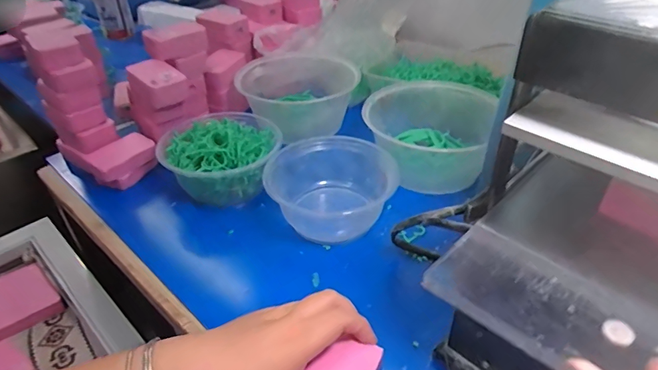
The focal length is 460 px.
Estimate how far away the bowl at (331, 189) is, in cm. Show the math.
Endpoints: (262, 182), (399, 182)
True size ≈ 14.9 cm
Apparent size = 399 − 262 = 137 px
Depth = focal length × true size / apparent size = 460 × 14.9 / 137 = 50.0 cm
